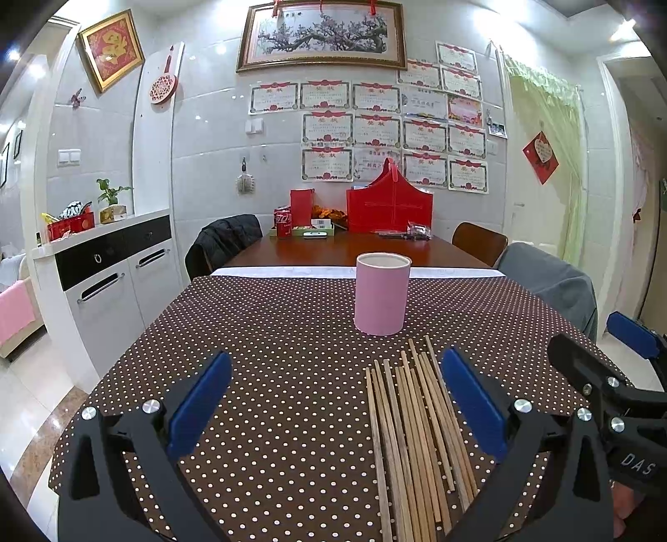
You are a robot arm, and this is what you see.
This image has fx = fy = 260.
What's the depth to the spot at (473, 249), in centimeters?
107.5 cm

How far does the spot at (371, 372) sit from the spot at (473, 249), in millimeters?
1013 mm

